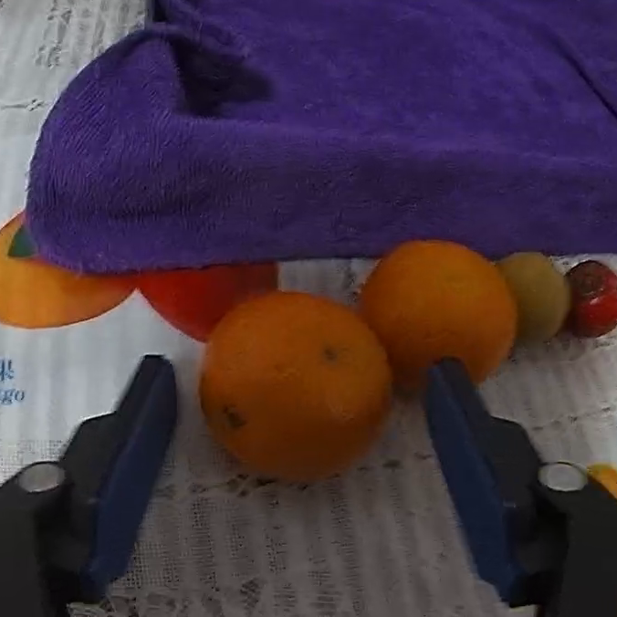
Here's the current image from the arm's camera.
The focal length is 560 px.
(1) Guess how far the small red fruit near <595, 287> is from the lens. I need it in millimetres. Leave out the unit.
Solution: 157
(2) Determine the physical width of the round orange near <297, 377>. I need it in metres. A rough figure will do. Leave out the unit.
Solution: 0.04
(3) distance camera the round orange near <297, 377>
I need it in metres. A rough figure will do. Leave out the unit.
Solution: 0.10
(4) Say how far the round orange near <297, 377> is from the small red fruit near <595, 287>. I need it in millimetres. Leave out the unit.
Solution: 107
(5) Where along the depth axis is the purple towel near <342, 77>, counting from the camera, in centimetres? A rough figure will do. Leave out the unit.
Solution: 21
